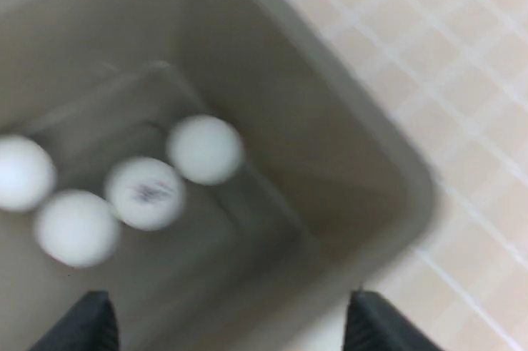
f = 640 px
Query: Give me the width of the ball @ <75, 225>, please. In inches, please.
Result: 1.7in
